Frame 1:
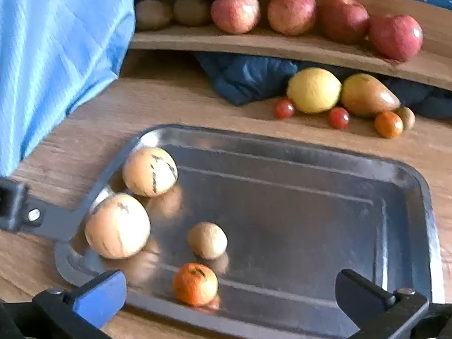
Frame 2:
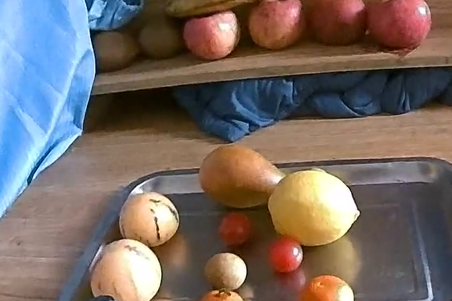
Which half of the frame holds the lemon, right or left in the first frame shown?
right
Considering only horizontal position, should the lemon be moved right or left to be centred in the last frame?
left
